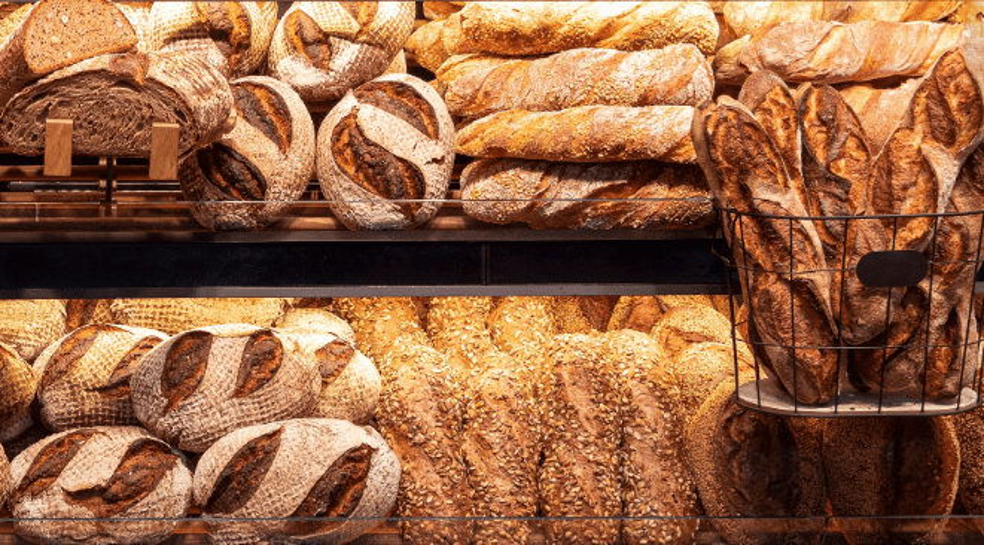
The distance from the camera to the round label on basket at (892, 268) is 1.7m.
The image puts the scoring mark on bread at (243, 474) at a depth of 1.8m.
From the viewpoint of this photo, the scored bread loaf at (576, 79) is 2.0m away.
From where the picture was taken, the spot at (572, 240) is about 1.9m away.
From where the picture was taken, the spot at (368, 23) is about 2.2m away.
The Euclidean distance from the scored bread loaf at (576, 79) to the round label on basket at (892, 268) measures 0.6m.
